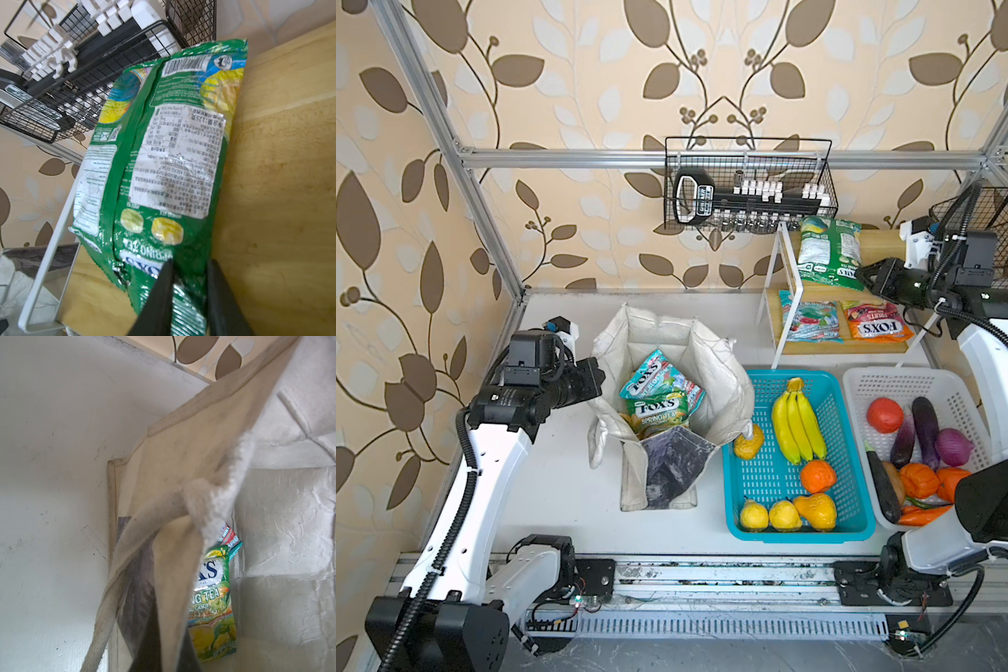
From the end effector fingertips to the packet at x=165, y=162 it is five centimetres.
